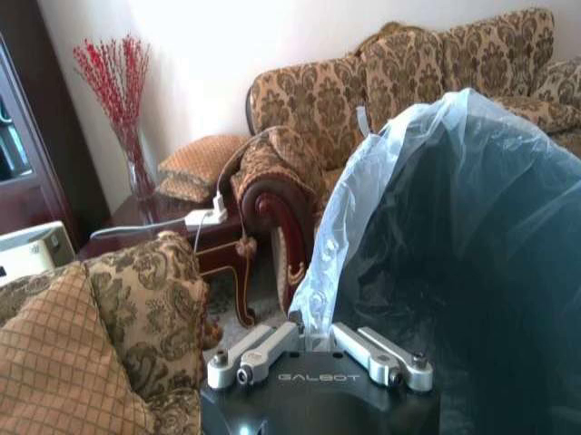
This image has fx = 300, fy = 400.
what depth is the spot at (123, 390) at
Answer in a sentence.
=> The distance between the lens and the spot at (123, 390) is 698 millimeters.
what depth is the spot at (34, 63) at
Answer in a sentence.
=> The distance between the lens and the spot at (34, 63) is 1626 millimeters.
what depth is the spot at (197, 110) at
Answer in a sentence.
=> The distance between the lens and the spot at (197, 110) is 2030 millimeters.
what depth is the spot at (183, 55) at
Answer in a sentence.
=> The distance between the lens and the spot at (183, 55) is 1933 millimeters.
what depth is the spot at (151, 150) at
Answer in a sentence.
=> The distance between the lens and the spot at (151, 150) is 2064 millimeters.
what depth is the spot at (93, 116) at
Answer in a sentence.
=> The distance between the lens and the spot at (93, 116) is 1957 millimeters.
